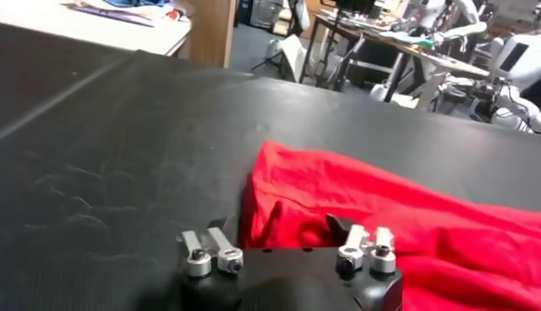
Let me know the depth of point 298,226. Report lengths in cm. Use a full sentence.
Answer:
Relative to the camera, point 298,226 sits at a depth of 20.9 cm.
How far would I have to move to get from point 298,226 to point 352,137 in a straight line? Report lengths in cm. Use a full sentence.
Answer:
The estimated distance from point 352,137 to point 298,226 is 24.8 cm.
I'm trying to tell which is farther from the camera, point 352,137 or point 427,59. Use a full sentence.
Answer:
Checking point 352,137 against point 427,59, the farther from the camera turns out to be point 427,59.
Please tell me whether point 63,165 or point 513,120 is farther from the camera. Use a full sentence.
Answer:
Measured from the camera, the farther of point 63,165 and point 513,120 is point 513,120.
